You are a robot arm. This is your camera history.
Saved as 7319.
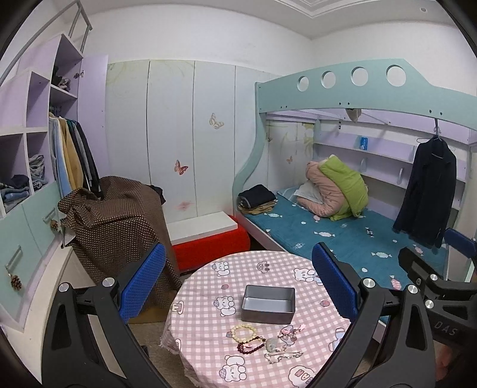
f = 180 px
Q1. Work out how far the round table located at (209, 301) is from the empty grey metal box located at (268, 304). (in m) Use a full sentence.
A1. The distance separating the round table located at (209, 301) and the empty grey metal box located at (268, 304) is roughly 0.185 metres.

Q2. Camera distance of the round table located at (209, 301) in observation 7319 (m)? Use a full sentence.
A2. The camera depth at the round table located at (209, 301) in observation 7319 is 0.493 metres.

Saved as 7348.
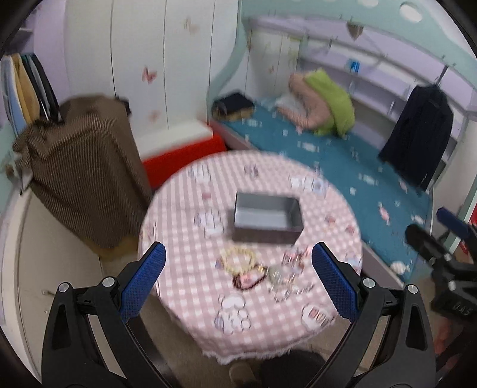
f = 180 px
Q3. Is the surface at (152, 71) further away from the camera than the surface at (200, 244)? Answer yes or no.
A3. Yes

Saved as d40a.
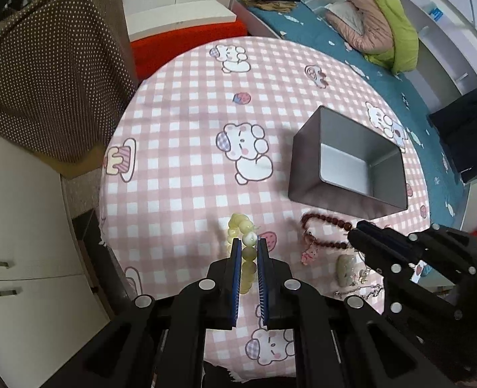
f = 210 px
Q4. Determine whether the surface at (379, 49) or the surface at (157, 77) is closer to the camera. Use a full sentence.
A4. Checking the surface at (379, 49) against the surface at (157, 77), the one with less depth is the surface at (157, 77).

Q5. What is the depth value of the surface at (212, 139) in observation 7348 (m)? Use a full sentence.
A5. The distance between the camera and the surface at (212, 139) in observation 7348 comes out to 1.373 metres.

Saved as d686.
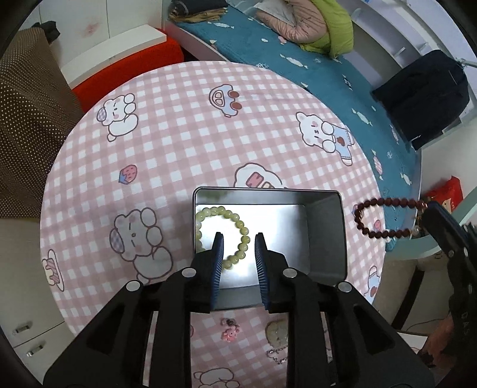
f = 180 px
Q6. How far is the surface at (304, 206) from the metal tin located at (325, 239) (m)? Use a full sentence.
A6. Measured in 3D, the distance from the surface at (304, 206) to the metal tin located at (325, 239) is 0.055 metres.

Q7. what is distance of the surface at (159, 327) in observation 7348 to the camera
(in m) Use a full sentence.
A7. The camera sees the surface at (159, 327) in observation 7348 at a depth of 0.736 metres.

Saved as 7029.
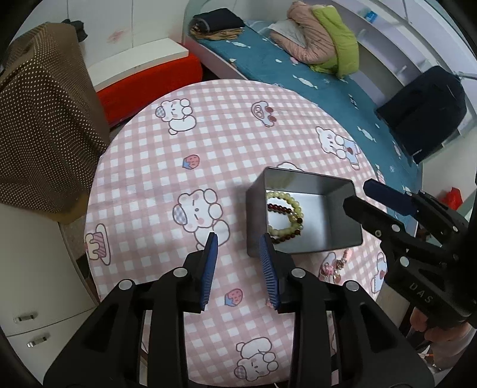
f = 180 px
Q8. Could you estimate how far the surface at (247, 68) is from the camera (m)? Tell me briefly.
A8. The surface at (247, 68) is at a depth of 0.816 metres.

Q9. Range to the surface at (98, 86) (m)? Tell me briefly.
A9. The camera depth at the surface at (98, 86) is 0.618 metres.

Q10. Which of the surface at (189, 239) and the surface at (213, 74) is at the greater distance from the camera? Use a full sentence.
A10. Of the surface at (189, 239) and the surface at (213, 74), the camera is farther from the surface at (213, 74).

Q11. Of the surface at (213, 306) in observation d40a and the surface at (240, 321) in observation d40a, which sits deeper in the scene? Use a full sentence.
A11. Looking at the surface at (213, 306) in observation d40a and the surface at (240, 321) in observation d40a, the one further back is the surface at (240, 321) in observation d40a.

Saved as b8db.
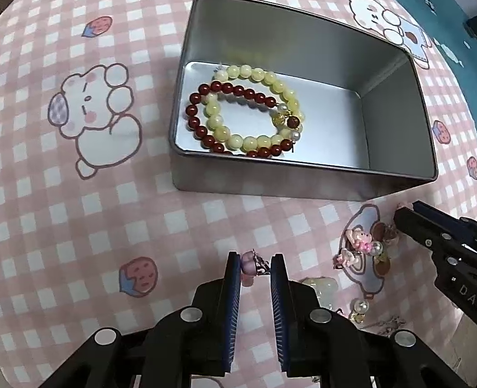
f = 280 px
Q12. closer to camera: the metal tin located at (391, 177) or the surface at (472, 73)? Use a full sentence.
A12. Comparing the metal tin located at (391, 177) and the surface at (472, 73), the smaller distance from the camera belongs to the metal tin located at (391, 177).

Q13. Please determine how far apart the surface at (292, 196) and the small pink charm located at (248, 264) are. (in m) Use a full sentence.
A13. In the real scene, the surface at (292, 196) and the small pink charm located at (248, 264) are separated by 0.064 metres, point to point.

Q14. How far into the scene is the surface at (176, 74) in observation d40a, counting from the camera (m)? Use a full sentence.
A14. The camera depth at the surface at (176, 74) in observation d40a is 0.253 metres.

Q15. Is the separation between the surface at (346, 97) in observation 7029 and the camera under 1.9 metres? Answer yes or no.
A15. Yes

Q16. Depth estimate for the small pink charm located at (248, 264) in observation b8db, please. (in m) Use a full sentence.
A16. The image puts the small pink charm located at (248, 264) in observation b8db at a depth of 0.126 metres.

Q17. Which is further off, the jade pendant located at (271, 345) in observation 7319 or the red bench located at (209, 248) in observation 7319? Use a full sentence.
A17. Of the jade pendant located at (271, 345) in observation 7319 and the red bench located at (209, 248) in observation 7319, the camera is farther from the red bench.

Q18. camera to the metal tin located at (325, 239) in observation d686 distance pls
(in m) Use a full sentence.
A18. Relative to the camera, the metal tin located at (325, 239) in observation d686 sits at a depth of 0.185 metres.

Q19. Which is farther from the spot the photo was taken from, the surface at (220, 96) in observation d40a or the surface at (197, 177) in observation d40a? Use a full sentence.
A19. From the camera's viewpoint, the farther of the surface at (220, 96) in observation d40a and the surface at (197, 177) in observation d40a is the surface at (220, 96) in observation d40a.

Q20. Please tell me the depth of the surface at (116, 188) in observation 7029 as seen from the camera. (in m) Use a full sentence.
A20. Along the camera's viewing axis, the surface at (116, 188) in observation 7029 is 0.208 metres out.

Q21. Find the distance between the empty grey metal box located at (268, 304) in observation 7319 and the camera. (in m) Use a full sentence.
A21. Seen from the camera, the empty grey metal box located at (268, 304) in observation 7319 lies at a depth of 0.480 metres.

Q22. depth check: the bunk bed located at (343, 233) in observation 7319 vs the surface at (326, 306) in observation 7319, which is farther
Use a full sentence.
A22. When the bunk bed located at (343, 233) in observation 7319 and the surface at (326, 306) in observation 7319 are compared by camera distance, the farther is the bunk bed located at (343, 233) in observation 7319.

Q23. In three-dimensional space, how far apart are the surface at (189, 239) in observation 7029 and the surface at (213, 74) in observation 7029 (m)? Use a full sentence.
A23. The real-world distance between the surface at (189, 239) in observation 7029 and the surface at (213, 74) in observation 7029 is approximately 1.254 metres.

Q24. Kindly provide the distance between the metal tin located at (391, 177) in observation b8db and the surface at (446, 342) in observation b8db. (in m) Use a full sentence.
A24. The segment joining the metal tin located at (391, 177) in observation b8db and the surface at (446, 342) in observation b8db has a length of 0.212 metres.

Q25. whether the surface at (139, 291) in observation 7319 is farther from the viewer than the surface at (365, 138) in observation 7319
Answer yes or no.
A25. No

